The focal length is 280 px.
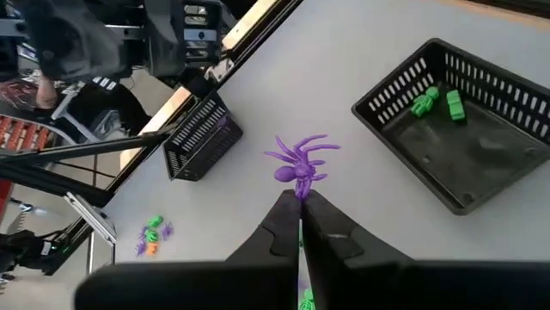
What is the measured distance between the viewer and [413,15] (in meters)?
0.386

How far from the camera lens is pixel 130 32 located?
189 millimetres

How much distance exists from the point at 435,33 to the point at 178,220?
0.489 m

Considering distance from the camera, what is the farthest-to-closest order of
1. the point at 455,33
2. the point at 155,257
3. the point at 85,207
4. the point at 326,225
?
the point at 85,207 > the point at 155,257 > the point at 455,33 > the point at 326,225

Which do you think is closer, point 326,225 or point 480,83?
point 326,225

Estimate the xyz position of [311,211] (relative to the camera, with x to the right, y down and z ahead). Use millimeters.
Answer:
(12, 17, 84)

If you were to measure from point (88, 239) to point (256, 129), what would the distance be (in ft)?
1.750

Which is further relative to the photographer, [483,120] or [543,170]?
[483,120]

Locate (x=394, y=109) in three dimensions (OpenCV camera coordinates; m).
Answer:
(0.142, -0.051, 0.323)

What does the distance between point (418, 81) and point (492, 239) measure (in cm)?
17.2

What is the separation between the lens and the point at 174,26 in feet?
0.660

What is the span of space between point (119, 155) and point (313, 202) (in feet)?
2.465

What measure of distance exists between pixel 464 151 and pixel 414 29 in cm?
19.5

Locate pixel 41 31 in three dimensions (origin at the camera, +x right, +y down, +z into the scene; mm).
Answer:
(-137, -72, 165)

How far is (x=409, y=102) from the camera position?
1.057ft

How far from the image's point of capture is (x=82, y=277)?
614 millimetres

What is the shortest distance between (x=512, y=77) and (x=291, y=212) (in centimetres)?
25.2

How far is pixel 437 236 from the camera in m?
0.257

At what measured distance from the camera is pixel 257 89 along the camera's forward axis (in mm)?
529

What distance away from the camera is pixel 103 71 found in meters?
0.182

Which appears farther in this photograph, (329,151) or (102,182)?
(102,182)

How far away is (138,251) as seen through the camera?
1.750 ft

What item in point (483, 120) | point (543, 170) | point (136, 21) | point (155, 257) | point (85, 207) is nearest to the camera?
point (136, 21)
